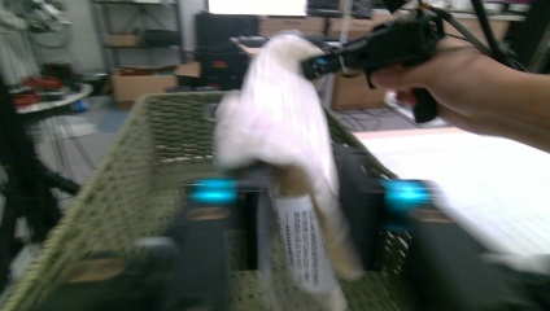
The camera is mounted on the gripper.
1. what depth is the spot at (171, 34) at
No need to be exact.
268 cm
2. what depth is the spot at (99, 73) at
No need to be exact.
279 cm
3. what depth is the spot at (213, 43) at
No need to be exact.
278 cm
4. what depth is the spot at (104, 58) at
No need to be exact.
277 cm
5. what depth is the spot at (104, 170) at
No need to be exact.
25 cm
